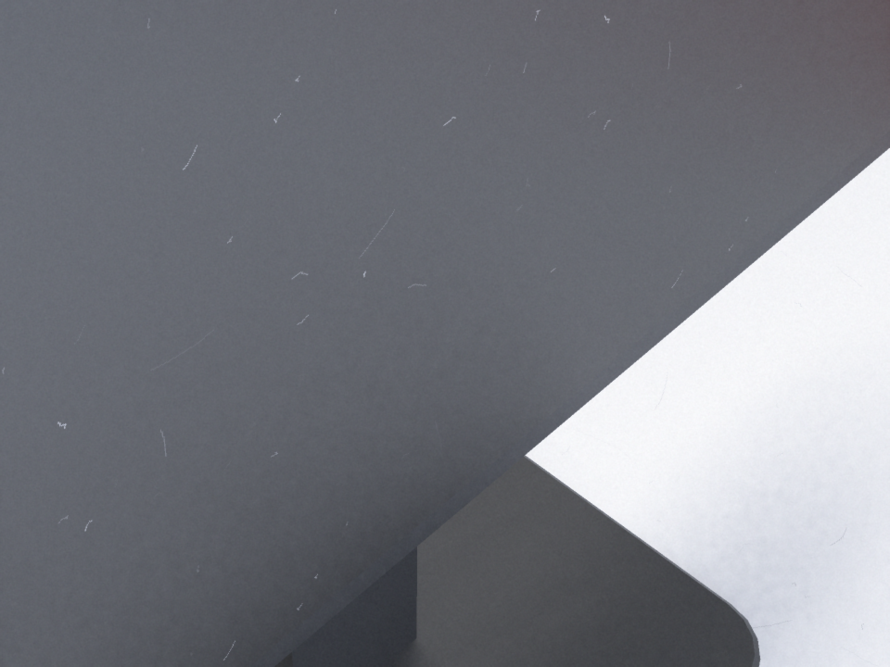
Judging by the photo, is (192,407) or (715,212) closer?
(192,407)

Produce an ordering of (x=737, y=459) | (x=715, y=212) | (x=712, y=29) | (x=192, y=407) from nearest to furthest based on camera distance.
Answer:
(x=192, y=407) < (x=712, y=29) < (x=715, y=212) < (x=737, y=459)

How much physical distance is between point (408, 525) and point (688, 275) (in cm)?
13.0

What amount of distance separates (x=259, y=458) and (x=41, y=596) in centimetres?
7.6

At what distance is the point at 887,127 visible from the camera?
952mm

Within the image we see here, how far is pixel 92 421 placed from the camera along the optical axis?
0.67m

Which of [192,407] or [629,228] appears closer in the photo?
[192,407]

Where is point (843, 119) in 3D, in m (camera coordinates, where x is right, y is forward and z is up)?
(0.131, 0.919, 0.071)

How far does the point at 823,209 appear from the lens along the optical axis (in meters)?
1.05

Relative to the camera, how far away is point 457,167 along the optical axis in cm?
74.1

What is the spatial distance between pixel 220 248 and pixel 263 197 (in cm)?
1.6

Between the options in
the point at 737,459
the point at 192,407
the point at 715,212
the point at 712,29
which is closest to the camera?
the point at 192,407

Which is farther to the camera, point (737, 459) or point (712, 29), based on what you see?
point (737, 459)

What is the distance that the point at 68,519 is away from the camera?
2.256ft

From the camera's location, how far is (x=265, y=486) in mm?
755

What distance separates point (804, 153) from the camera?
35.83 inches

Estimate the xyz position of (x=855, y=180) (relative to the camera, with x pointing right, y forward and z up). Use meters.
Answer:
(0.156, 1.064, 0.058)

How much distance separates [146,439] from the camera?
27.37 inches

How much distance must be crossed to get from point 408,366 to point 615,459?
207mm

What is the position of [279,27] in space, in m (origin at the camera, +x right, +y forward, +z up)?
(-0.038, 0.642, 0.070)

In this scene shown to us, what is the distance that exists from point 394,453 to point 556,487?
0.16 metres

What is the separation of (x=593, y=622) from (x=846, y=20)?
211mm

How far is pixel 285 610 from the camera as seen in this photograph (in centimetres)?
80.4
